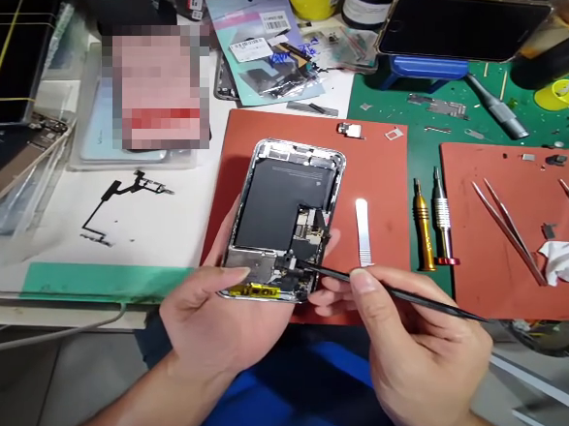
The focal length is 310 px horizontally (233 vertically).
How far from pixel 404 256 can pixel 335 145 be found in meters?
0.154

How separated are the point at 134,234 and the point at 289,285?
0.151 meters

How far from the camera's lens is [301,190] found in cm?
24.4

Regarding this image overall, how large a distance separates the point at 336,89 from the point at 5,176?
1.090 ft

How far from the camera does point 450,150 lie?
1.049ft

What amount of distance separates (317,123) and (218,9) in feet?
0.657

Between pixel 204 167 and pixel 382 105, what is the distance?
212mm

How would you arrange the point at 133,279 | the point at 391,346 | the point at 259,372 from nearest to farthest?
the point at 391,346 → the point at 133,279 → the point at 259,372

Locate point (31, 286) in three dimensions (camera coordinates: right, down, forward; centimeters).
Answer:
(-21.7, 7.9, 28.5)

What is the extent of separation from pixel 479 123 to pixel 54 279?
46.9cm

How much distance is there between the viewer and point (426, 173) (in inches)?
12.62

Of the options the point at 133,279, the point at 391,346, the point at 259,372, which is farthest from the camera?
the point at 259,372

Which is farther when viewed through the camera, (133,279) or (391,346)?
(133,279)

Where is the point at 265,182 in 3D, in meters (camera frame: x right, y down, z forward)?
(-0.015, -0.032, 0.236)

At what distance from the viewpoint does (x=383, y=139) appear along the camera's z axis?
310 mm

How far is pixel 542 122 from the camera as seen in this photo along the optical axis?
33.8 centimetres

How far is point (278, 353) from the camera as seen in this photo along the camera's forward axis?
18.61 inches

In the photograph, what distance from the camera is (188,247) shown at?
0.295 meters

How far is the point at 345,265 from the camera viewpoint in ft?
0.981

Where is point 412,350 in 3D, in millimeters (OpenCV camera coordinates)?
(72, 100, 203)

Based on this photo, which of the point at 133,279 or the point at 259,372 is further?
the point at 259,372

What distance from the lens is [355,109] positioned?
0.315 meters
